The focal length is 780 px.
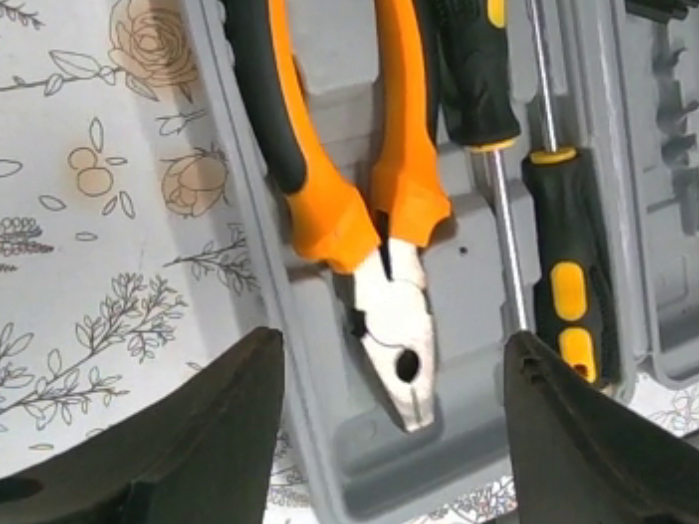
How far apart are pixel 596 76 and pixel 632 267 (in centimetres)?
6.7

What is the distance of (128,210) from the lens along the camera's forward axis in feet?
0.696

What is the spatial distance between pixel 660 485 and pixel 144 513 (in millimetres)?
50

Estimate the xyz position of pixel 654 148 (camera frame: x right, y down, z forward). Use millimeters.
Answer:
(106, -39, 261)

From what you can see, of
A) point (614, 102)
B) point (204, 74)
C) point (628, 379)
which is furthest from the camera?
point (628, 379)

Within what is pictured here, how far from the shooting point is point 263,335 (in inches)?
5.55

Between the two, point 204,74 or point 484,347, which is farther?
point 484,347

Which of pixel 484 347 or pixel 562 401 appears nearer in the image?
pixel 562 401

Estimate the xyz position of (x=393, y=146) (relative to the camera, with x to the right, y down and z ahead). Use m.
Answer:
(0.013, -0.033, 0.218)

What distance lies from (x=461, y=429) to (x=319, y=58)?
0.130m

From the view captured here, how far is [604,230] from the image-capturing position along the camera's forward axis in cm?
25.0

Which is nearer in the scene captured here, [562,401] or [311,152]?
[562,401]

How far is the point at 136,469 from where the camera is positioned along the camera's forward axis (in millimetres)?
85

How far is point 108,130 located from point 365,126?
0.233ft

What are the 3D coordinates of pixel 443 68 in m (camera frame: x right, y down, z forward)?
(0.027, -0.055, 0.220)

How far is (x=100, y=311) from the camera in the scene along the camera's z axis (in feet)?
0.703

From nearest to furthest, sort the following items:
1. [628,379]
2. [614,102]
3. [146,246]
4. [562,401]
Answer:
[562,401] → [146,246] → [614,102] → [628,379]

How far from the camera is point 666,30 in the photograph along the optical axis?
0.837 feet

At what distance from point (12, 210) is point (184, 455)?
135mm

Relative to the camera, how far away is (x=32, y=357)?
21.0cm

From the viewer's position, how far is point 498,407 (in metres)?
0.263

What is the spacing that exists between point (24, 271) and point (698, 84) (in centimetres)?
22.2

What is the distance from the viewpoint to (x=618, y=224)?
0.252 m
